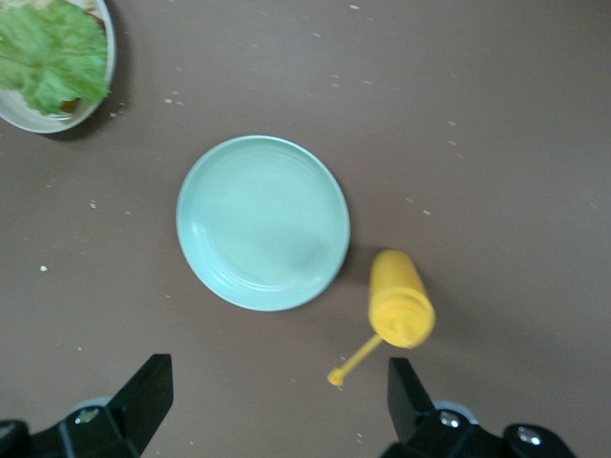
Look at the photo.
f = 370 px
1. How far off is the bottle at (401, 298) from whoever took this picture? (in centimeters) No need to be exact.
28 centimeters
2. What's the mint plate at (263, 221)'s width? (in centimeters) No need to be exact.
20 centimeters
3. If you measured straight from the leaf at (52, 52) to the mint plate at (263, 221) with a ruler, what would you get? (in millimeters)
300 millimeters
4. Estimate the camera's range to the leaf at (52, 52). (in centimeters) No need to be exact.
41 centimeters
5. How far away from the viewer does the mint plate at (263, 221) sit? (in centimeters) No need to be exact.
43 centimeters
